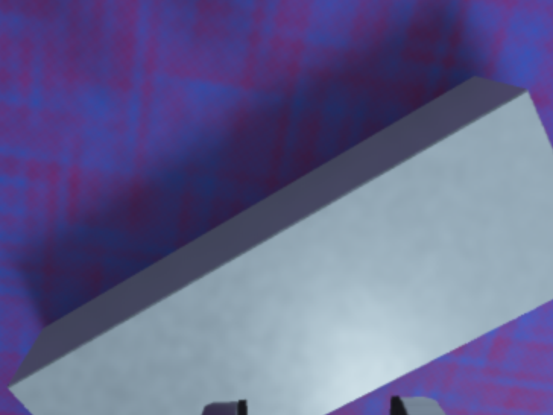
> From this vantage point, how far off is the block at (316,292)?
I'd estimate 13.5 cm.
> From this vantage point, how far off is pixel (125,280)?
I'd estimate 16.1 cm.
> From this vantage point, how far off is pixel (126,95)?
I'd estimate 14.3 cm.
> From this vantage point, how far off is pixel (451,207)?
I'd estimate 13.0 cm.
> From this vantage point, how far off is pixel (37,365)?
I'd estimate 14.0 cm.
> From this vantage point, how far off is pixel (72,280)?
I'd estimate 16.0 cm.
